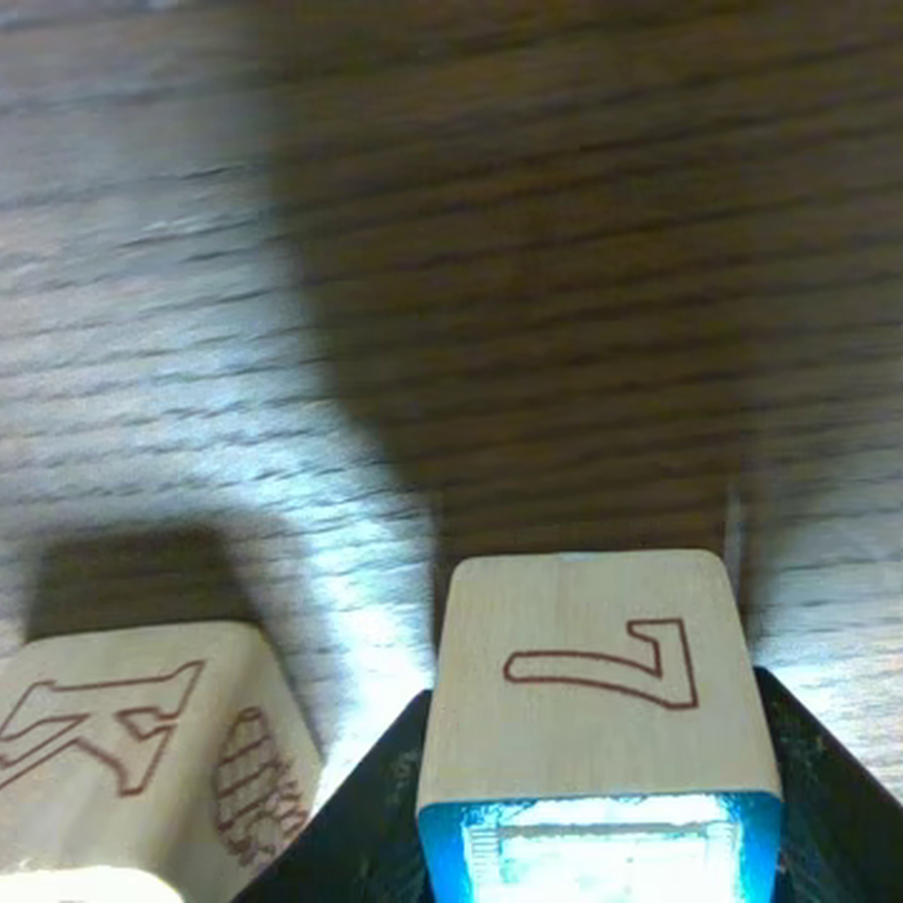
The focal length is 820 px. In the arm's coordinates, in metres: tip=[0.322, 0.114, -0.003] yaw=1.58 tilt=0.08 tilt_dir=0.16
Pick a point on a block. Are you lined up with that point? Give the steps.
Block: pixel (119, 786)
Where the gripper would land: (570, 692)
Gap right in the image ≈ -0.044 m
Gap up in the image ≈ 0.010 m, ignoring height (the point only appears below the landing spot because of the viewpoint)
Image right, in the arm's axes = (cos(yaw), sin(yaw)) = (cos(1.58), sin(1.58)) = (-0.009, 1.000)
Image up, in the arm's axes = (-sin(yaw), cos(yaw)) = (-1.000, -0.009)
Move = gap right × image right + gap up × image up = -0.044 × (-0.009, 1.000) + 0.010 × (-1.000, -0.009) = (-0.010, -0.044) m
Target = tip + move = (0.322, 0.114) + (-0.010, -0.044) = (0.312, 0.070) m
Length of the move = √((-0.010)² + (-0.044)²) = 0.045 m
Lined up (within 0.02 m)? 0.045 ≥ 0.02, so no
